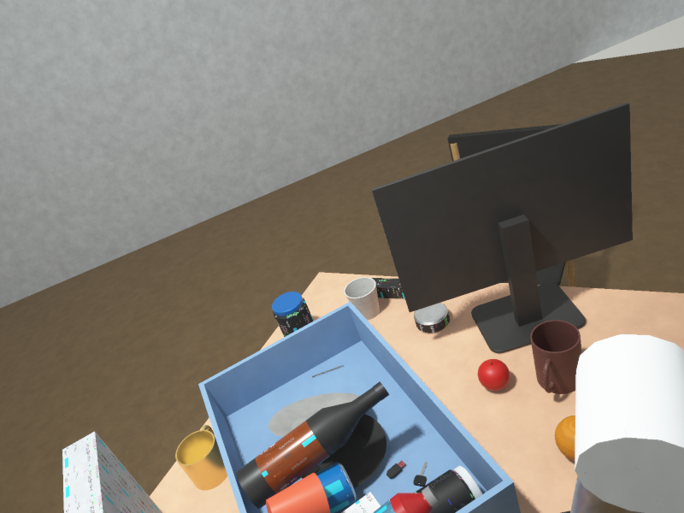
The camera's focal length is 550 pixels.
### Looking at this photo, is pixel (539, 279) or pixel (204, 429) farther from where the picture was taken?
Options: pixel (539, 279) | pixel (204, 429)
pixel (539, 279)

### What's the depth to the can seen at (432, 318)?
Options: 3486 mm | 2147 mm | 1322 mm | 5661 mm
1322 mm

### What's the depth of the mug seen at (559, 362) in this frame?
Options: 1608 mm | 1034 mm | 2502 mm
1034 mm

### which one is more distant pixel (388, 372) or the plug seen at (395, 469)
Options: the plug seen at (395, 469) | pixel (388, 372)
pixel (388, 372)

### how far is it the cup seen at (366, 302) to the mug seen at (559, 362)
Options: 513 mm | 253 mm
513 mm

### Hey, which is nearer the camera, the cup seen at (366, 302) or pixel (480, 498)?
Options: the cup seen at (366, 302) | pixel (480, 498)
pixel (480, 498)

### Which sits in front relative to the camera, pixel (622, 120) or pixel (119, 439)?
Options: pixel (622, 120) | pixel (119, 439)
pixel (622, 120)

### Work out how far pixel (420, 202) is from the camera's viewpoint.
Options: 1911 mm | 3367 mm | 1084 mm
1084 mm

